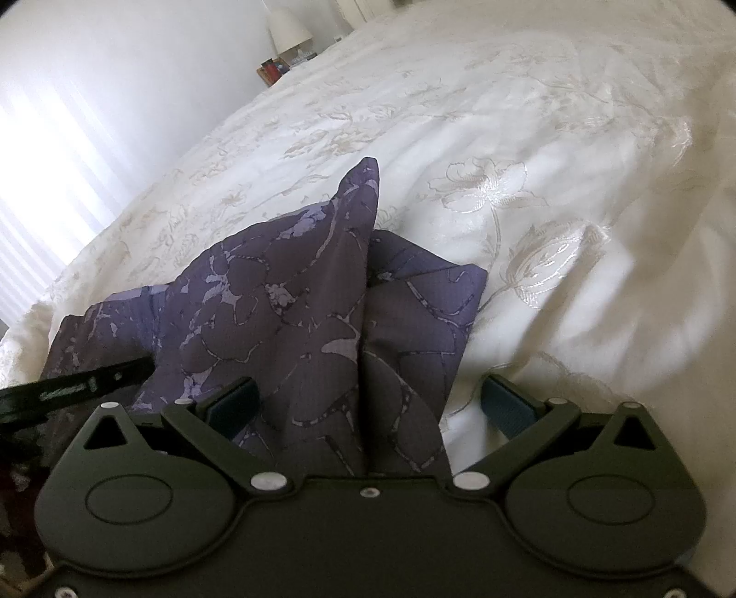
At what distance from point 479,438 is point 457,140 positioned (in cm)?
23.8

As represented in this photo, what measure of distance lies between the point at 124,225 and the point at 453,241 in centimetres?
79.1

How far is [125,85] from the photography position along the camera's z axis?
973mm

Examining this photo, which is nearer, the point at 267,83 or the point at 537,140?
the point at 537,140

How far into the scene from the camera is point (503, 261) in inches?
6.64

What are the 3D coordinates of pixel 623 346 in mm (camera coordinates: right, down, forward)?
(102, 16, 114)

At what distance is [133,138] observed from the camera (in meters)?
1.116

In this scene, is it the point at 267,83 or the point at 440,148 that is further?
the point at 267,83

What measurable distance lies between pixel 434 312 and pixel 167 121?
1692 millimetres

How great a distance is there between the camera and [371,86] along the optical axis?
1.575 feet

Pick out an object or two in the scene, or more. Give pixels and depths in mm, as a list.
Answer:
- lamp (288, 30): 1238 mm

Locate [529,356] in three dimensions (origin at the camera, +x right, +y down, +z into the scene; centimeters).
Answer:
(6.5, 2.1, 13.5)

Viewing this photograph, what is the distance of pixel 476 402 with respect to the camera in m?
0.134

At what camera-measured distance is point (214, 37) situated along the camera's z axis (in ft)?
3.791

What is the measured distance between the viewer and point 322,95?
557 mm

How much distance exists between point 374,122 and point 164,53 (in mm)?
1523

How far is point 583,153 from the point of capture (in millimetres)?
189

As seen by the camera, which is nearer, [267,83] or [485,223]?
[485,223]
